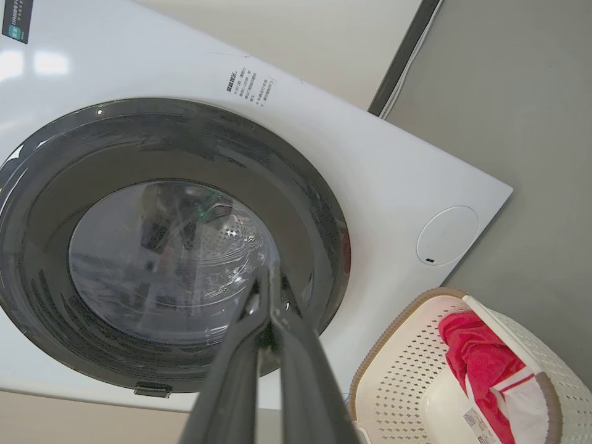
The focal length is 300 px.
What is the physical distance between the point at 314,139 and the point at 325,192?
0.07 meters

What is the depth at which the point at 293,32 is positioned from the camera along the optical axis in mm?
710

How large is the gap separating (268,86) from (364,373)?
1.500 ft

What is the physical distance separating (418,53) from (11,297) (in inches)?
39.76

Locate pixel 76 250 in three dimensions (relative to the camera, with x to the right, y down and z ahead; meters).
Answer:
(-0.288, 0.038, 0.365)

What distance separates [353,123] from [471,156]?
13.72 inches

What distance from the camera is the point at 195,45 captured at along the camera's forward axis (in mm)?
308

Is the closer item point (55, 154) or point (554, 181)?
point (55, 154)

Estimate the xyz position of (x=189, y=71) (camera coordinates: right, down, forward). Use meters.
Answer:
(-0.116, -0.165, 0.315)

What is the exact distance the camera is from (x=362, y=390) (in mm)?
504

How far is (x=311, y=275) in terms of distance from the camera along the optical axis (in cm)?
43.7

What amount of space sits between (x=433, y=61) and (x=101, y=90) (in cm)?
77.2

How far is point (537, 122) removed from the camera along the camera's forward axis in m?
0.51

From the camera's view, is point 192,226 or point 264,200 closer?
point 264,200

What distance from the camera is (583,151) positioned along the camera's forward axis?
441mm

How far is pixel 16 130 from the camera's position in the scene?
0.29 metres

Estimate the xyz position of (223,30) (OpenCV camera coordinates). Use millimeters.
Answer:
(-166, -443, 671)

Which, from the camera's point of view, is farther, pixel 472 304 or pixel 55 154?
pixel 472 304

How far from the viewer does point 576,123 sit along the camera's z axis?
458 mm

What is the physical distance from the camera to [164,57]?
0.30 meters

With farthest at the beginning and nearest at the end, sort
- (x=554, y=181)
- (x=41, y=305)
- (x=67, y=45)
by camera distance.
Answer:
(x=554, y=181) > (x=41, y=305) > (x=67, y=45)

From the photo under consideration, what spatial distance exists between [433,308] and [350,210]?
0.18 metres

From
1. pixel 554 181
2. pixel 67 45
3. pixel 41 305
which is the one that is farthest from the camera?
pixel 554 181
